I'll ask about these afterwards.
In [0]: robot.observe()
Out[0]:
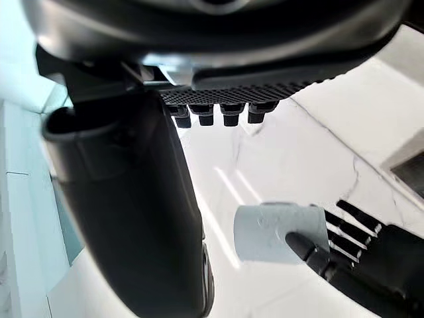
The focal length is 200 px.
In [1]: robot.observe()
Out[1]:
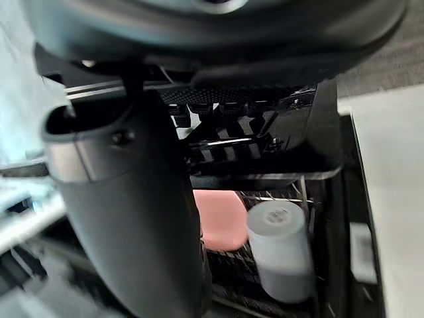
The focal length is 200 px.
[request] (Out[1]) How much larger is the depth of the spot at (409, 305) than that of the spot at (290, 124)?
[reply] 24 mm
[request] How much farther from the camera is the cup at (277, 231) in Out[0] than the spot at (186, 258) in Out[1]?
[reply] 207 mm
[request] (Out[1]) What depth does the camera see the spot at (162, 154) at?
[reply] 55 mm
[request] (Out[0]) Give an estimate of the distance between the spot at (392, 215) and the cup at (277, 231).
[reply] 569 mm
